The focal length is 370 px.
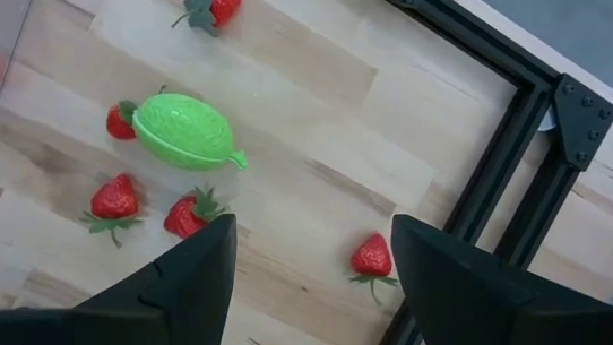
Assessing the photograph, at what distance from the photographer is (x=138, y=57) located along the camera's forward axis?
0.885ft

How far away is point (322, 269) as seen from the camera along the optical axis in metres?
0.310

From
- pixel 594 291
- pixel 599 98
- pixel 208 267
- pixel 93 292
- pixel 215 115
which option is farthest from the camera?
pixel 594 291

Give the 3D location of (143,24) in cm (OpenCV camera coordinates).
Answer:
(-12.3, -11.1, 26.8)

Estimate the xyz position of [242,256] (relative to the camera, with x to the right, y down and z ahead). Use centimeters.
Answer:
(-5.2, 6.8, 29.7)

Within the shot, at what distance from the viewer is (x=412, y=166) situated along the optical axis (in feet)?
1.034

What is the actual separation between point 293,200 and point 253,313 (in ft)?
0.325

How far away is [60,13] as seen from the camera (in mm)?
258

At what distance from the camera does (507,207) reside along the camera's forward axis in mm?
334

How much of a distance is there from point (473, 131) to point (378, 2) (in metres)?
0.135

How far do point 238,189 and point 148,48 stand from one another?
4.99 inches

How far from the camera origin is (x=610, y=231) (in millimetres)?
354

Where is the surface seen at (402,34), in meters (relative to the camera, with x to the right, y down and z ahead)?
(0.078, -0.113, 0.303)

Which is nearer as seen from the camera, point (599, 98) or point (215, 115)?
point (215, 115)

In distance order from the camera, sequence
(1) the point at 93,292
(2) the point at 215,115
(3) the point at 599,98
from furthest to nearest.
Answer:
1. (3) the point at 599,98
2. (1) the point at 93,292
3. (2) the point at 215,115

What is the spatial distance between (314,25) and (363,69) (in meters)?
0.052

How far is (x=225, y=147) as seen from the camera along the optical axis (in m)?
0.254

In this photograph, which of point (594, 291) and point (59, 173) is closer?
point (59, 173)

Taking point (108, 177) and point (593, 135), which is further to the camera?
point (593, 135)

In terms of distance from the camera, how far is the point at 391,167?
312 mm

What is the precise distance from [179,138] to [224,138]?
30mm

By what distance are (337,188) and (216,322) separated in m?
0.228

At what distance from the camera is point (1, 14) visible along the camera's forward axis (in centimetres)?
25.1
